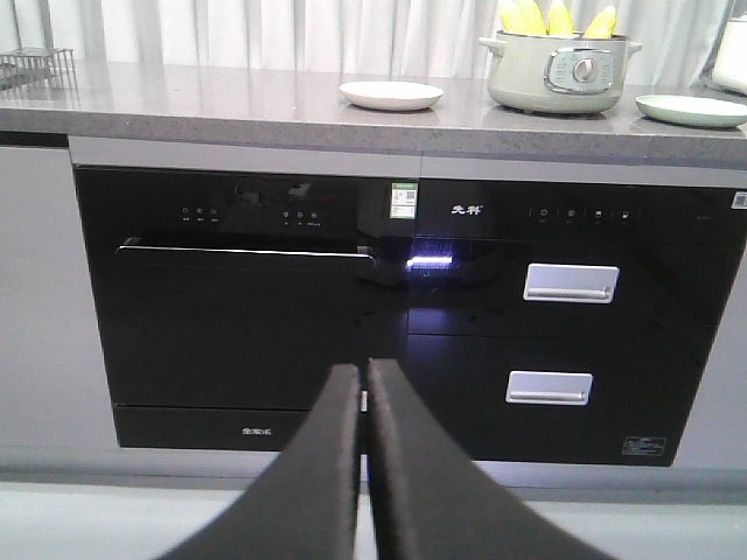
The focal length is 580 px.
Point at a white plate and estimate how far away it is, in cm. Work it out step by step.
Pixel: (388, 99)
Opposite edges: (343, 96), (440, 96)
Apparent size = 440 - 343 = 97 px
Physical size ≈ 17.4 cm
Depth = focal length × physical size / apparent size = 580 × 17.4 / 97 = 104.0 cm
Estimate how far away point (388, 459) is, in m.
0.082
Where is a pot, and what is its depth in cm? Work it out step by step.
Pixel: (549, 75)
Opposite edges: (557, 112), (560, 38)
Apparent size = √((560 - 557)² + (112 - 38)²) = 74 px
Physical size ≈ 12.2 cm
Depth = focal length × physical size / apparent size = 580 × 12.2 / 74 = 95.6 cm
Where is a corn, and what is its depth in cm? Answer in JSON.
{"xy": [602, 26], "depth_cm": 108.0}
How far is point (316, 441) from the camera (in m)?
0.085
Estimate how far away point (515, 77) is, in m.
1.032
